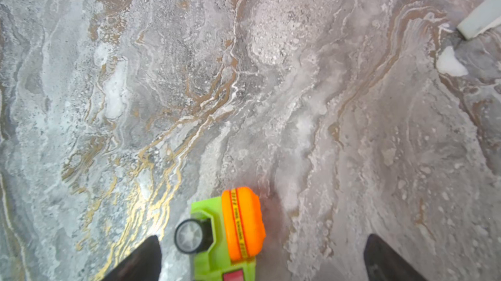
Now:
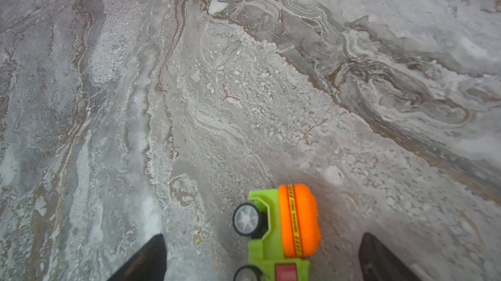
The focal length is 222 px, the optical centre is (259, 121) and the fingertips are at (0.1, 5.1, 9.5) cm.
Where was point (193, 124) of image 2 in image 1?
[364, 226]
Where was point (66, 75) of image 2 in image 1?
[218, 9]
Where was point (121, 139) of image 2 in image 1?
[266, 170]
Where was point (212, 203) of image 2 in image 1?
out of view
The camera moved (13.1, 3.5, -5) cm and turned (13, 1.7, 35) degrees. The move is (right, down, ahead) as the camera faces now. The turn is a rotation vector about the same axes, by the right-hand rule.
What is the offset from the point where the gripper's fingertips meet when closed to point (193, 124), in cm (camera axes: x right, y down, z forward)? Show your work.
Match in image 1: (364, 226)
Lens distortion: small
Corrected for the turn = (364, 226) rotated by (-13, -1.7, -35) degrees = (427, 200)
Disparity in x = 427 - 193 = 234 px
Pixels from centre = 427 - 259 = 168 px
Depth = (focal length × move right - pixels from centre × move ahead) / disparity = (222 × 13.1 - 168 × (-5)) / 234 = (2908.2 - (-840)) / 234 = 3748.2 / 234 = 16.0 cm
Right of the camera = (x - centre x) × depth / focal length = (193 - 259) × 16.0 / 222 = -4.8 cm
Down from the camera = (y - centre y) × depth / focal length = (124 - 121) × 16.0 / 222 = 0.2 cm
Offset = (right, down, depth) - fingertips = (-4.8, 0.2, 16.0) - (0.1, 5.1, 9.5) = (-4.9, -4.9, 6.5) cm
Would closing now pinch that exact spot? no
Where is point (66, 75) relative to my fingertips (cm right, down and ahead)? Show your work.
Match in image 1: (218, 9)
Lens distortion: small
Corrected for the turn = (218, 9) rotated by (-13, -1.7, -35) degrees = (175, 105)
Disparity in x = 175 - 66 = 109 px
Pixels from centre = 175 - 259 = -84 px
Depth = (focal length × move right - pixels from centre × move ahead) / disparity = (222 × 13.1 - (-84) × (-5)) / 109 = (2908.2 - 420) / 109 = 2488.2 / 109 = 22.8 cm
Right of the camera ≈ -19.9 cm
Down from the camera ≈ -4.4 cm
Offset = (right, down, depth) - fingertips = (-19.9, -4.4, 22.8) - (0.1, 5.1, 9.5) = (-20.0, -9.5, 13.3) cm
Would closing now pinch that exact spot? no
